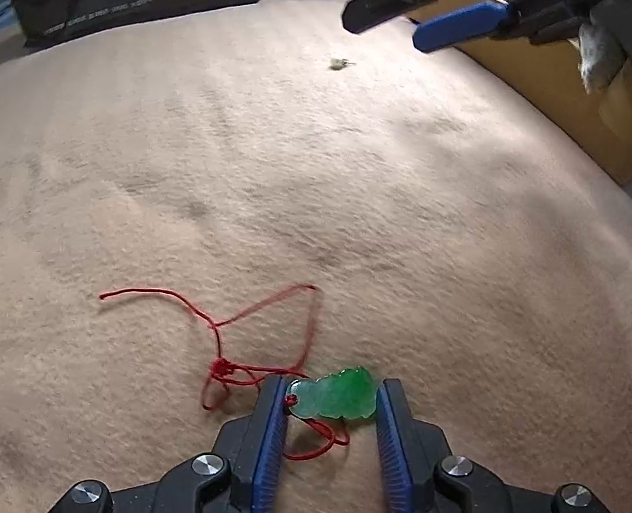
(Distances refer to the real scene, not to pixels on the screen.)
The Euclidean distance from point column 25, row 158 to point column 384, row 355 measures 21.6cm.
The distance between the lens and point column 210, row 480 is 6.8cm.
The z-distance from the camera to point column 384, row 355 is 13.0cm.
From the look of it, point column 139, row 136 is 19.2cm from the camera.
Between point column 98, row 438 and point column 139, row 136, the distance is 15.1cm.
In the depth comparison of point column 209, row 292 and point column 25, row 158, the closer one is point column 209, row 292.
